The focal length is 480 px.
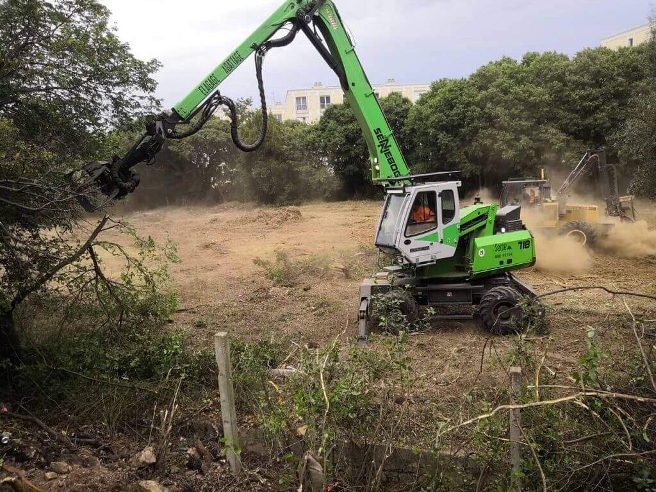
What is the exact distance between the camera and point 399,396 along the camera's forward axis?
4.16m

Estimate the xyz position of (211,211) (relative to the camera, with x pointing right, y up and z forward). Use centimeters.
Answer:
(-704, 210, 2897)

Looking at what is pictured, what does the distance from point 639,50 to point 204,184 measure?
24.9 meters

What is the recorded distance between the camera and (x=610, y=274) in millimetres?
10250

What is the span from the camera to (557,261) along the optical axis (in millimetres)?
10867

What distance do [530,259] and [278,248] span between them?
942cm

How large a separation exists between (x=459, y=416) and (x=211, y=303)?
6.91 metres

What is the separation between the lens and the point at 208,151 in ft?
103

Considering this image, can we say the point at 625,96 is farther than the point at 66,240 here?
Yes

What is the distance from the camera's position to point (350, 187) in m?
29.3

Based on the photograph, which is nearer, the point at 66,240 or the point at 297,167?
the point at 66,240

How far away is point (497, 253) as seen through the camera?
6.93 metres

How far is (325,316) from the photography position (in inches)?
322

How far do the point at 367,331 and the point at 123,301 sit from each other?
333 cm

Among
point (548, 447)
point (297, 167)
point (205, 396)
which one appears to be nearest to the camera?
point (548, 447)

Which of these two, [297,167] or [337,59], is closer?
[337,59]

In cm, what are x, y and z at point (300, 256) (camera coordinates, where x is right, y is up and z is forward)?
(-78, -30, 1373)

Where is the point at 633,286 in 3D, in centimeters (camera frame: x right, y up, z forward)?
(587, -78, 925)

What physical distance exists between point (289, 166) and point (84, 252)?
23764mm

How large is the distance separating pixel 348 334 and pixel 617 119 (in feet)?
60.1

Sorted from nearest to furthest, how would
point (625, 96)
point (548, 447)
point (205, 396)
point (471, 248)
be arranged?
1. point (548, 447)
2. point (205, 396)
3. point (471, 248)
4. point (625, 96)

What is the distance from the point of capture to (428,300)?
23.4 ft

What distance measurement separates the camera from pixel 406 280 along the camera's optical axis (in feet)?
24.1
